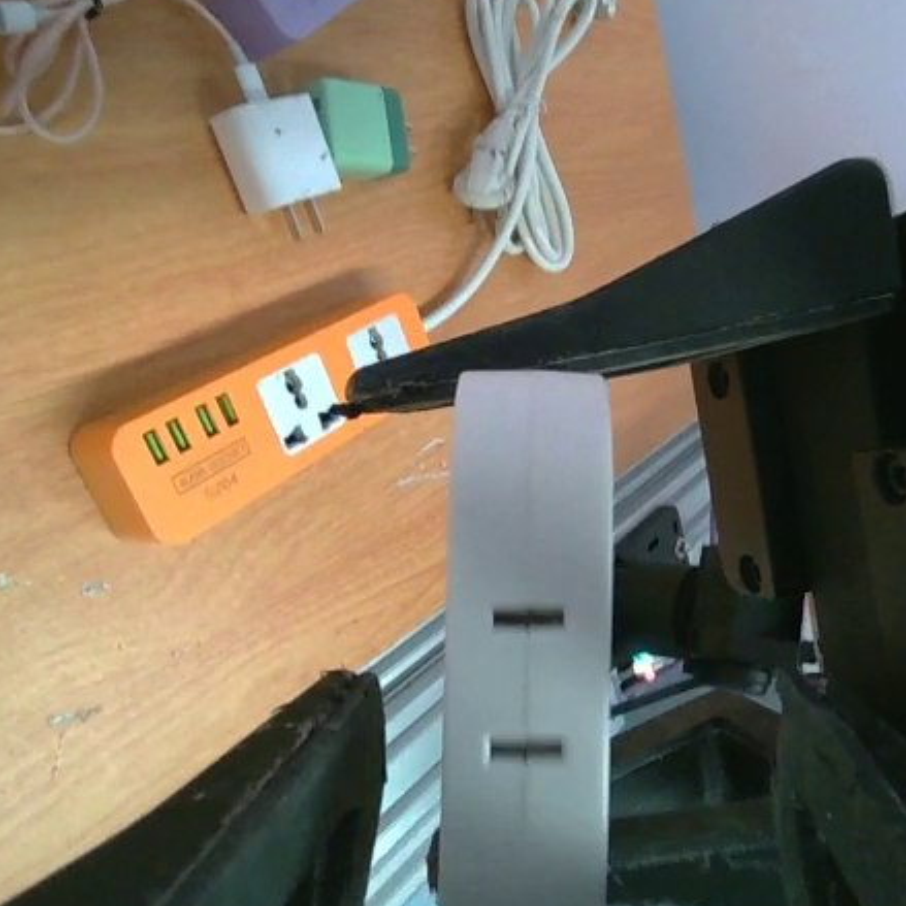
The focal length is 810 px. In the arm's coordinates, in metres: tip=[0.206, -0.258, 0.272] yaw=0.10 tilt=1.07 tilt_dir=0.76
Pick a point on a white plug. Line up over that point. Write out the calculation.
White plug: at (273, 139)
Going straight down, the gripper lands: left of the image
Error right in the image ≈ 0.104 m
Error up in the image ≈ 0.178 m
Image right, in the arm's axes = (cos(yaw), sin(yaw)) = (cos(0.10), sin(0.10)) = (0.995, 0.100)
Image up, in the arm's axes = (-sin(yaw), cos(yaw)) = (-0.100, 0.995)
Move = error right · image right + error up · image up = 0.104 · (0.995, 0.100) + 0.178 · (-0.100, 0.995) = (0.086, 0.188) m
Target = tip + move = (0.206, -0.258) + (0.086, 0.188) = (0.292, -0.070) m
Distance to move = √(0.086² + 0.188²) = 0.207 m
Lined up before moving (within 0.02 m)? 0.207 ≥ 0.02, so no
